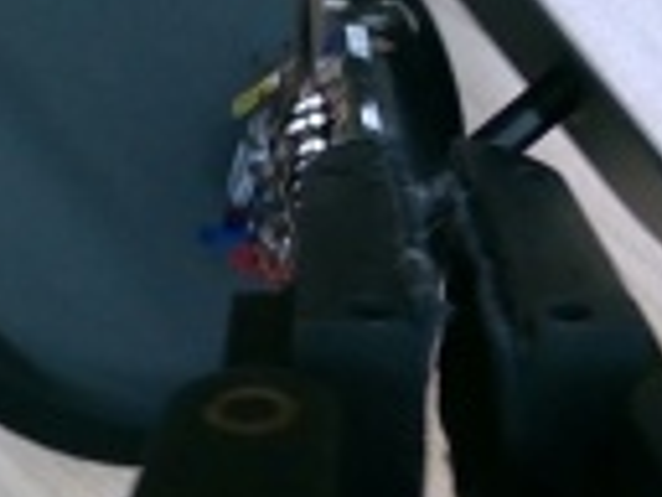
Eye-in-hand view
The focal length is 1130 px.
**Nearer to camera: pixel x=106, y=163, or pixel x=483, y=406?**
Pixel x=483, y=406

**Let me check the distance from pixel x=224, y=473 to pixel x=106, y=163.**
0.244 m

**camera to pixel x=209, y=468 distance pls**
0.068 m

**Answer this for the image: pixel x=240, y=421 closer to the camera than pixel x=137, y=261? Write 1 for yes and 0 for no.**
1

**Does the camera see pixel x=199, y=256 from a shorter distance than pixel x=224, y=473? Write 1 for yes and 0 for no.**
0

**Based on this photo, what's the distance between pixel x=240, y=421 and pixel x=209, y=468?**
0.006 m

